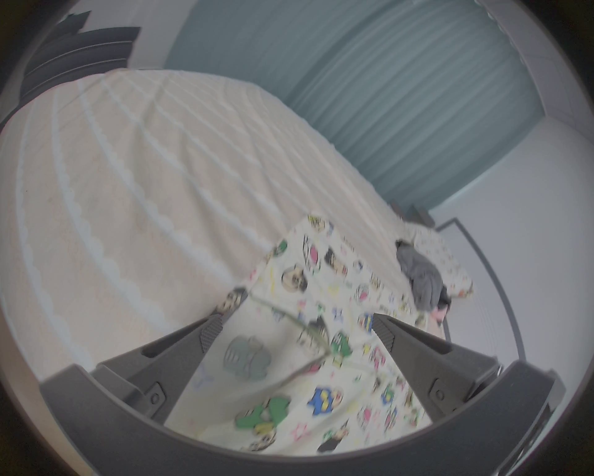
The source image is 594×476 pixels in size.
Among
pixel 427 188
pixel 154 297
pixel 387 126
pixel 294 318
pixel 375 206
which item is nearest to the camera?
pixel 154 297

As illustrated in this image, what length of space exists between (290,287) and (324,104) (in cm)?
144.4

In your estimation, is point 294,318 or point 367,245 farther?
point 367,245

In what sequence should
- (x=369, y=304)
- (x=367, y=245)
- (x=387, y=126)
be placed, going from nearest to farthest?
(x=369, y=304), (x=367, y=245), (x=387, y=126)

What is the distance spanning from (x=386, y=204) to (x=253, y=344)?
4.431ft

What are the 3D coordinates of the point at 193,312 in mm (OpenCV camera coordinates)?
(-95, 69, 125)

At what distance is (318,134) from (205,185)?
1.058 meters

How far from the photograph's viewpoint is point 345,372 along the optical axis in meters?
0.172

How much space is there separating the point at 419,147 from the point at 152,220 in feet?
5.710

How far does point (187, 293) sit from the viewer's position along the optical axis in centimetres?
13.1

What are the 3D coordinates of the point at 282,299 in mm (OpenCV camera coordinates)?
(-15, 74, 182)

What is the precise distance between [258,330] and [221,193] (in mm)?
192

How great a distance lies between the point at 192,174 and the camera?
0.205 meters

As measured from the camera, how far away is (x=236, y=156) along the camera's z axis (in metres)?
0.292

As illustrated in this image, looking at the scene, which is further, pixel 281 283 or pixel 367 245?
pixel 367 245

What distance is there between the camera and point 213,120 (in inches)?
12.34

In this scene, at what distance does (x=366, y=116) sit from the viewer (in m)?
1.047

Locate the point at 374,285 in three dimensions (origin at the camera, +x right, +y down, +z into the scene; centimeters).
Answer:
(18.2, 11.1, 34.0)

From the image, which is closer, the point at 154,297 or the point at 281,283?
the point at 154,297

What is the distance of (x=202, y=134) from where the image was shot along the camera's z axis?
262mm

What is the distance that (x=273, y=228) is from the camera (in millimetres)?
251

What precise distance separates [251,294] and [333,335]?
0.132 m

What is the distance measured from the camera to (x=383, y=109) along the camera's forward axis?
0.972 meters
